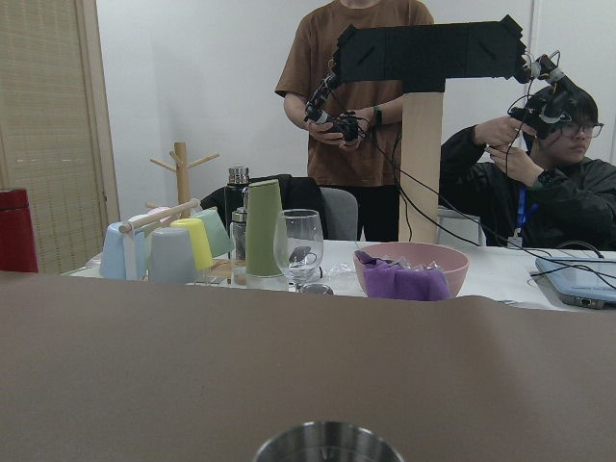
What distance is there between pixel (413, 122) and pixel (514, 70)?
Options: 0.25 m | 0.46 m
0.25 m
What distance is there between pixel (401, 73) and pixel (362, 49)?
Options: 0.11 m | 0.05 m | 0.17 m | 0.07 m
0.11 m
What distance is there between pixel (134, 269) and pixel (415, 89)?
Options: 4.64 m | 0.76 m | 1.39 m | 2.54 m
0.76 m
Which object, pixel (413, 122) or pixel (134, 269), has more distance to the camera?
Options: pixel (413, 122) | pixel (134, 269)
pixel (413, 122)
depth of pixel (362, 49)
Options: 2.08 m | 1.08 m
1.08 m
